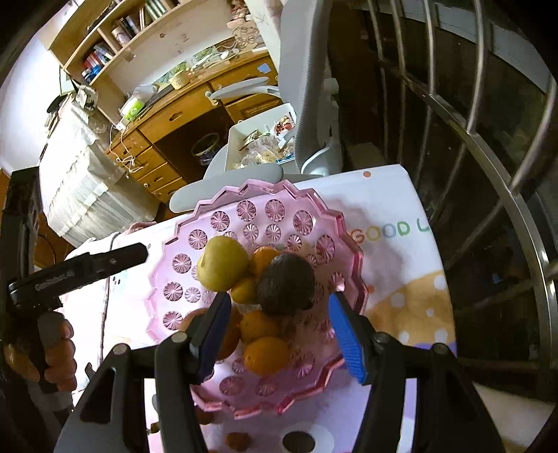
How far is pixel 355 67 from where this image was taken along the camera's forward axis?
438 mm

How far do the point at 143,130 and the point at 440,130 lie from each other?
1290 mm

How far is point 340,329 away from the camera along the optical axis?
8.9cm

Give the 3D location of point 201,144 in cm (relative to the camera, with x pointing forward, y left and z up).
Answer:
(138.4, 57.9, 70.3)

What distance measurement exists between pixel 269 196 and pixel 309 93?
0.184 metres

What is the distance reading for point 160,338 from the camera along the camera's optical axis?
224 millimetres

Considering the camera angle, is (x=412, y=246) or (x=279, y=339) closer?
(x=279, y=339)

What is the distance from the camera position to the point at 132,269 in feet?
1.314

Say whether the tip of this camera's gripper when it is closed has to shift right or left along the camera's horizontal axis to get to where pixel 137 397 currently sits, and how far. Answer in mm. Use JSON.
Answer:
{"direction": "left", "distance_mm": 54}

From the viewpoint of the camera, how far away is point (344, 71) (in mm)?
451

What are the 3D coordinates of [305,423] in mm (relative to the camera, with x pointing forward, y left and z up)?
(182, -30, -216)

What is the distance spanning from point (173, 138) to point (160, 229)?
1.097 meters

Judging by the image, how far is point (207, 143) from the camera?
1.376 metres

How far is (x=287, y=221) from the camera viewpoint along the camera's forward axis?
266mm

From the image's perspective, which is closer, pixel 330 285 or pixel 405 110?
pixel 330 285

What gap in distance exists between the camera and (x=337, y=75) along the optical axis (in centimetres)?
45.9

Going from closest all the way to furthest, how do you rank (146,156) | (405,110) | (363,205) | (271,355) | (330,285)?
(271,355) < (330,285) < (363,205) < (405,110) < (146,156)

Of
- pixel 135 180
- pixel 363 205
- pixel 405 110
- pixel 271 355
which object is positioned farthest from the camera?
pixel 135 180

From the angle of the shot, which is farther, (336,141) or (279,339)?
(336,141)

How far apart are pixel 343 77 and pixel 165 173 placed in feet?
3.889

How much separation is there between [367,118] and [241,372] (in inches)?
31.43

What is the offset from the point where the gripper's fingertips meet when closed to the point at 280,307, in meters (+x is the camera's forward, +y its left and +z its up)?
(0.079, 0.001, -0.031)

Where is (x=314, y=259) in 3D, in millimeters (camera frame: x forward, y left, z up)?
(240, -39, -22)

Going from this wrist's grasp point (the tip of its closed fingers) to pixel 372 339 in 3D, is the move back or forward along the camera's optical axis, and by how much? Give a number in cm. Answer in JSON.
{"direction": "back", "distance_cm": 5.9}

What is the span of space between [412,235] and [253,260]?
20.6 centimetres

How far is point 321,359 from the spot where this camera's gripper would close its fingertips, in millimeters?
85

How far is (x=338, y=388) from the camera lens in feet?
0.629
